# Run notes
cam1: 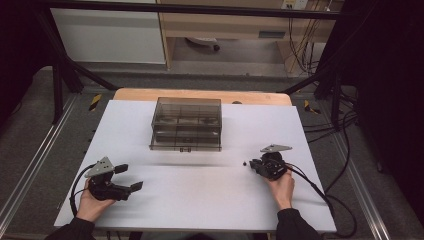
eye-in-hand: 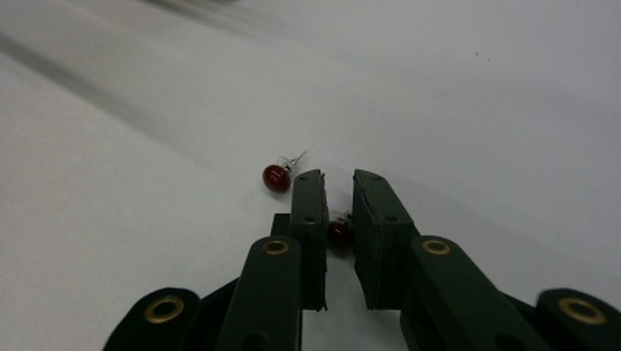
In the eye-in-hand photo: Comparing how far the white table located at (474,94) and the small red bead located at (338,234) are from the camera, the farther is the white table.
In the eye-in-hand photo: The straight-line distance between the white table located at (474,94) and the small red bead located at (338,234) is 9 centimeters.
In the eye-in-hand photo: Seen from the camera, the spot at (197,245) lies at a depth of 12 centimeters.
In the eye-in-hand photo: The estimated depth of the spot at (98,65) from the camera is 17 centimeters.
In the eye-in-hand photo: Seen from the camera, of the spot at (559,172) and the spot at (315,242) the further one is the spot at (559,172).
